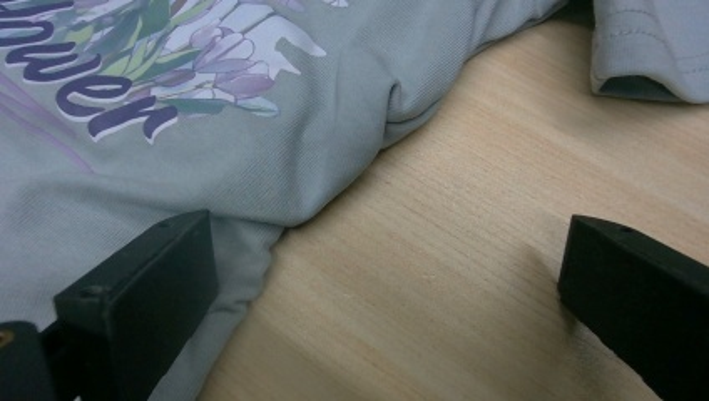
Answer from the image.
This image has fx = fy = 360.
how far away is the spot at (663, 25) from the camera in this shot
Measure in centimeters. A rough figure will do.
13 centimeters
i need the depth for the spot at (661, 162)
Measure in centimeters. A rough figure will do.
11 centimeters
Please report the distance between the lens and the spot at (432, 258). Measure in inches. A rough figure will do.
4 inches
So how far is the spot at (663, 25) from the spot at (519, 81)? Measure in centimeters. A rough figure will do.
6 centimeters
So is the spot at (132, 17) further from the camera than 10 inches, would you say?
no
